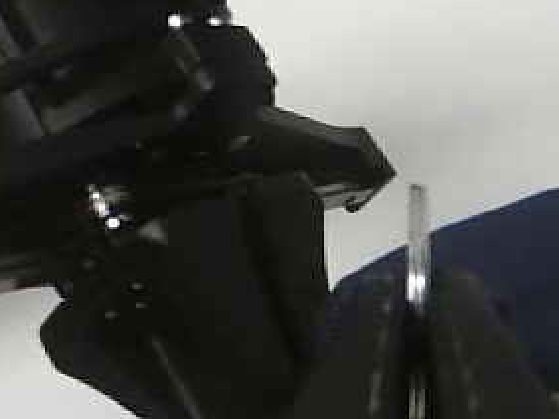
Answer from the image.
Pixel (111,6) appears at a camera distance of 8.6 in.
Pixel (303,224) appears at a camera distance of 9.0 in.
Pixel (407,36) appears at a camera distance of 24.3 in.
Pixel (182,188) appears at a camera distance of 8.9 in.
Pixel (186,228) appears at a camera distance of 8.5 in.
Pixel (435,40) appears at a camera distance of 23.9 in.
